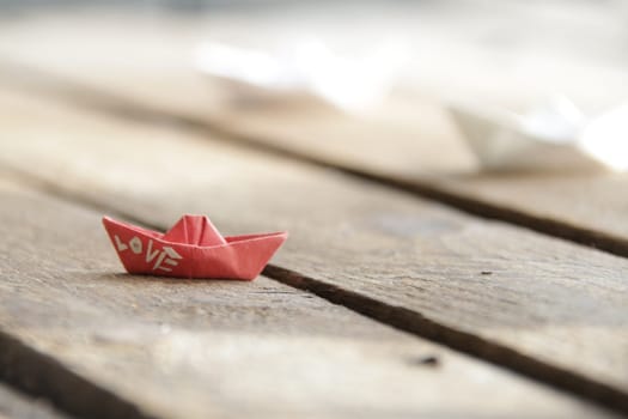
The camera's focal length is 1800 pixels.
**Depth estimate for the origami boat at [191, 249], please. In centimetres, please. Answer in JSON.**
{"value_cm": 55.3}

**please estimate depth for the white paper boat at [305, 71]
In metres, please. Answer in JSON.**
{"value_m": 0.878}

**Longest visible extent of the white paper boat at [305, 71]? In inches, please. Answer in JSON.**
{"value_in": 3.9}

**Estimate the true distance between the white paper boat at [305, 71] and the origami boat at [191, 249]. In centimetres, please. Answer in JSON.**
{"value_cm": 33.6}

